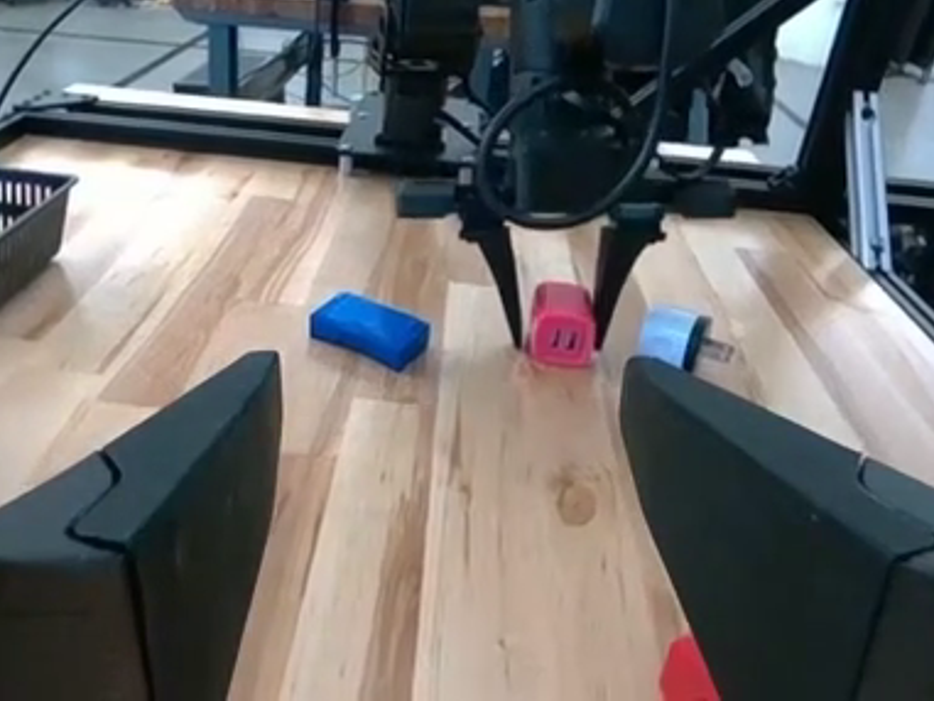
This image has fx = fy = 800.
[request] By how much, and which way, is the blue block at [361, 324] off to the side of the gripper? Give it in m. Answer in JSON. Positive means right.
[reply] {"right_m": -0.022}
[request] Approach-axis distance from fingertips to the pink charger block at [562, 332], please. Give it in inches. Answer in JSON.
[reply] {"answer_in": 12.1}
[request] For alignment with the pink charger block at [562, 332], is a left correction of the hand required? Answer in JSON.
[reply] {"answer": false}
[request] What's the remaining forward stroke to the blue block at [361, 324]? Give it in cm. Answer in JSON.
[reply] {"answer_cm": 31.2}
